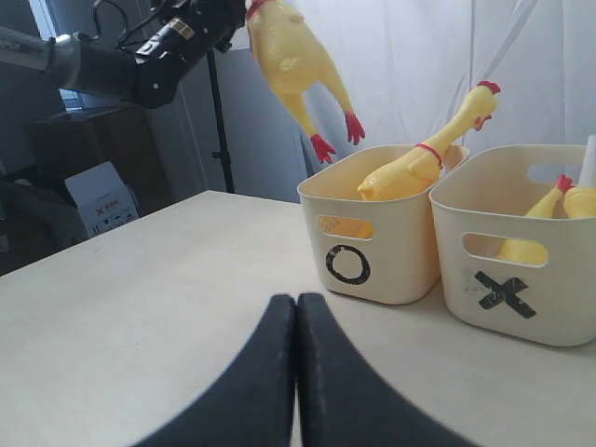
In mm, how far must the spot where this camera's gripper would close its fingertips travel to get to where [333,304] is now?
482

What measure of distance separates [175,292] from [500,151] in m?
0.503

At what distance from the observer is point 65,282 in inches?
31.08

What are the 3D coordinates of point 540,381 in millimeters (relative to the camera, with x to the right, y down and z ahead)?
(221, 161, 420)

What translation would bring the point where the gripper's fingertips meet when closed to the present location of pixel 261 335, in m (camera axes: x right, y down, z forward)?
(-0.007, -0.005, -0.027)

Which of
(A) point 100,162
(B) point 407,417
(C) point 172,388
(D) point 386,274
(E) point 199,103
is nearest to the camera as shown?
(B) point 407,417

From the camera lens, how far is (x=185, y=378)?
0.502 metres

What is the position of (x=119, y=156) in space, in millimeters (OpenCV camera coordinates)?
(-797, -212, 2080)

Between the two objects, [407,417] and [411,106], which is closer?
[407,417]

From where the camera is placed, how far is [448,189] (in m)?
0.539

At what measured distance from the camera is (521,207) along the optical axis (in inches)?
25.04

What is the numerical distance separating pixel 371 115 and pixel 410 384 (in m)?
0.666

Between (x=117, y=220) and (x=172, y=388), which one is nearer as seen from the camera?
(x=172, y=388)

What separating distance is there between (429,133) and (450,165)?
221 mm

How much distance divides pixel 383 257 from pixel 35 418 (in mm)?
410

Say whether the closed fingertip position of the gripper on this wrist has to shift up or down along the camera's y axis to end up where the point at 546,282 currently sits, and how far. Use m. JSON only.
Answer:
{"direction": "down", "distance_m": 0.041}

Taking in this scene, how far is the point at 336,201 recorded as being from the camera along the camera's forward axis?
53.7 cm

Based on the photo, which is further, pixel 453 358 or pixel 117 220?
pixel 117 220

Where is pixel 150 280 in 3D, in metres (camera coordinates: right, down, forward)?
(-0.234, 0.123, 0.739)

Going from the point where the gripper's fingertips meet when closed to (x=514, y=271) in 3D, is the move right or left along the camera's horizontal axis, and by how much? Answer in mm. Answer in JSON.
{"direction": "right", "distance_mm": 210}

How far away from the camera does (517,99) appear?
74.7 centimetres

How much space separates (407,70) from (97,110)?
182.2 centimetres

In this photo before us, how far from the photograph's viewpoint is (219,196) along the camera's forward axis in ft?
3.616

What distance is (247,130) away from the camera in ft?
4.986

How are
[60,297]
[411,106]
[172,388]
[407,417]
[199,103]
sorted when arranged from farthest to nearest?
[199,103] > [411,106] > [60,297] > [172,388] > [407,417]

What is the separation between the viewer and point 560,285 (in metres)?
0.424

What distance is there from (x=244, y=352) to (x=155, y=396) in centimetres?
45.5
